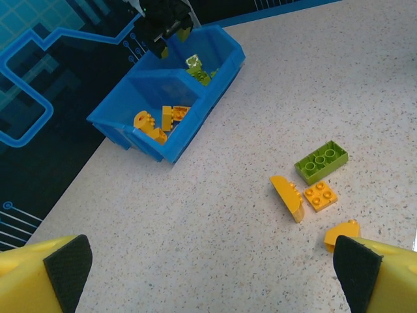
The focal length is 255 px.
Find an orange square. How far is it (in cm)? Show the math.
Location: (319, 196)
Endpoints: (314, 184), (327, 206)
Apparent size = √((327 − 314)² + (206 − 184)²) = 26 px
Physical size ≈ 3.3 cm
Distance = focal length × physical size / apparent size = 255 × 3.3 / 26 = 32.4 cm
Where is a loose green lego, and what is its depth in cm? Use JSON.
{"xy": [321, 161], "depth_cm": 35.5}
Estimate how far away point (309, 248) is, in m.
0.308
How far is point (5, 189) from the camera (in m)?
0.566
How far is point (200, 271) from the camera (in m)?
0.356
